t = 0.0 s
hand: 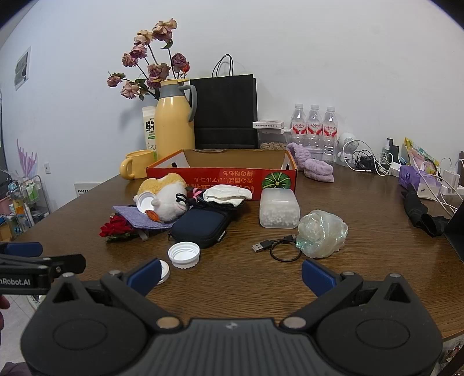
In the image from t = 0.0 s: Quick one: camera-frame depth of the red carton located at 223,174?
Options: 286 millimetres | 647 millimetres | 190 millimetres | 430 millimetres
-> 430 millimetres
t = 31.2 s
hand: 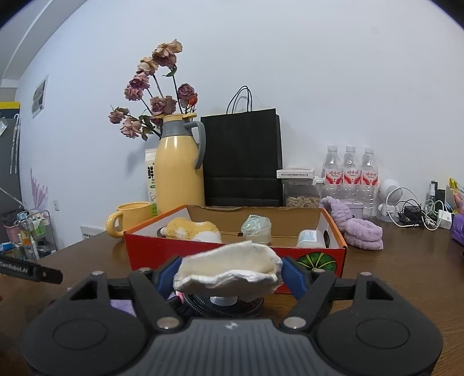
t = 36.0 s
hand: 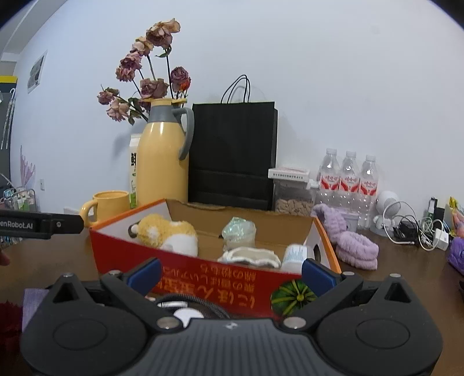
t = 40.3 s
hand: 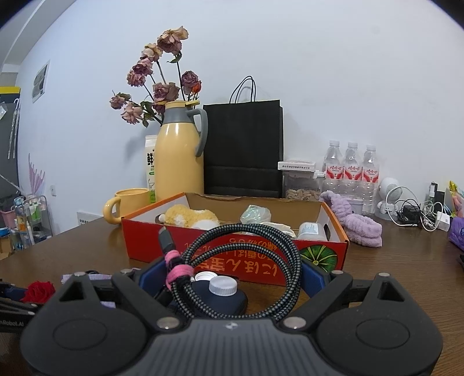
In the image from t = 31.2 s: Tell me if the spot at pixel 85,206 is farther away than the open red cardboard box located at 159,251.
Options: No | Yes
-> Yes
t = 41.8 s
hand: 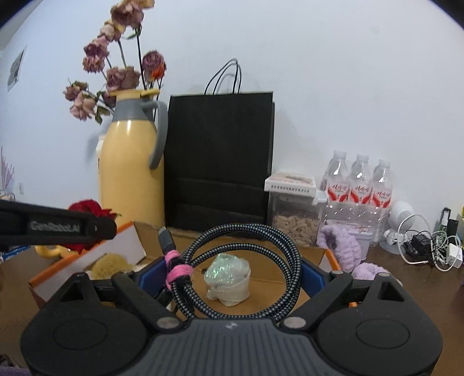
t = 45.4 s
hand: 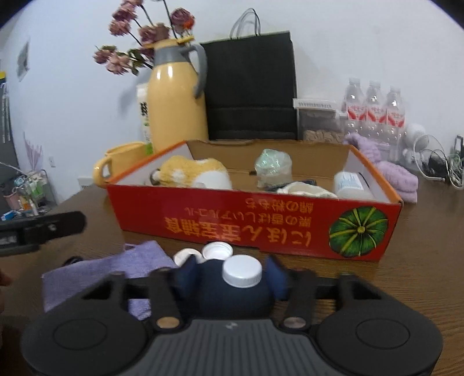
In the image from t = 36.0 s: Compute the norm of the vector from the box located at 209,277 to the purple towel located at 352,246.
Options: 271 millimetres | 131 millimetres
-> 271 millimetres
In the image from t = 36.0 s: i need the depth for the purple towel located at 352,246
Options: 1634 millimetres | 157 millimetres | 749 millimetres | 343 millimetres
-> 343 millimetres
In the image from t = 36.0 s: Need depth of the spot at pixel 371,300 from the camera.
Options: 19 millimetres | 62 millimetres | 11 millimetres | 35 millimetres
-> 62 millimetres
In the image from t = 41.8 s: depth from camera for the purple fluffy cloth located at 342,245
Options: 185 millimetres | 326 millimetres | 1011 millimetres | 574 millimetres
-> 326 millimetres
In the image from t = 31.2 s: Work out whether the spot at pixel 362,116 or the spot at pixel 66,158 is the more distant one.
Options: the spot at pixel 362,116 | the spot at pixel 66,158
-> the spot at pixel 66,158
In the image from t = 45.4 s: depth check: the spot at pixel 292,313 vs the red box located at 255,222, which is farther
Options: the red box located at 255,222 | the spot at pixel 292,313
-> the red box located at 255,222
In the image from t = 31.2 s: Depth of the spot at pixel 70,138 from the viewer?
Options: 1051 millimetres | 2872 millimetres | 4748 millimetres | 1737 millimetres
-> 1051 millimetres
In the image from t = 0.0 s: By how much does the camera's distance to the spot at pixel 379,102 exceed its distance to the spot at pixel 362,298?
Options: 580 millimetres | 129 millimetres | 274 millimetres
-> 580 millimetres
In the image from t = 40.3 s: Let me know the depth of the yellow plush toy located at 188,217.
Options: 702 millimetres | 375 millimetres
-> 375 millimetres
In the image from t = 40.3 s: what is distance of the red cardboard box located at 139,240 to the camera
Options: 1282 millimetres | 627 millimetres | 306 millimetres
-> 306 millimetres
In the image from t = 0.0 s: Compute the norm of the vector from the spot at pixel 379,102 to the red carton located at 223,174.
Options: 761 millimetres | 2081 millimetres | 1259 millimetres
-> 761 millimetres
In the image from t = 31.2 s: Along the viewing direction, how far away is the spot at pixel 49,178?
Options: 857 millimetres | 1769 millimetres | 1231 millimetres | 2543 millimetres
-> 1231 millimetres
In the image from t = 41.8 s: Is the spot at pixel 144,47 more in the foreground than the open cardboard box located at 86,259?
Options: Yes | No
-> No
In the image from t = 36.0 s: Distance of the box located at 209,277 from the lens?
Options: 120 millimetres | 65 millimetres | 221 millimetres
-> 221 millimetres
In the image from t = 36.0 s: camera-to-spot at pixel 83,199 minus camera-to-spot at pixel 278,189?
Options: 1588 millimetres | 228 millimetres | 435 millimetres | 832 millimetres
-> 435 millimetres
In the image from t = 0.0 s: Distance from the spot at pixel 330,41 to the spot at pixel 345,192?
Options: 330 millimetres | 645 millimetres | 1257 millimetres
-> 645 millimetres
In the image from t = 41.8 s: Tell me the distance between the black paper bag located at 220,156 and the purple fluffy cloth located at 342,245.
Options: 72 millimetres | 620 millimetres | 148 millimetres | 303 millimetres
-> 303 millimetres
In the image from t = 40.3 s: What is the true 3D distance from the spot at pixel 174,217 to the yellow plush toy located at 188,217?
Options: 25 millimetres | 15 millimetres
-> 25 millimetres
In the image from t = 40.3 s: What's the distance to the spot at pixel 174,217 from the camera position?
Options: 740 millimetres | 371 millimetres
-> 371 millimetres
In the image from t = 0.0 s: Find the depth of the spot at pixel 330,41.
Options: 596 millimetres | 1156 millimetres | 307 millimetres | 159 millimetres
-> 596 millimetres
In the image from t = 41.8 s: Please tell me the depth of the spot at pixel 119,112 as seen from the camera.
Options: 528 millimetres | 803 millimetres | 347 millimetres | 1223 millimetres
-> 347 millimetres
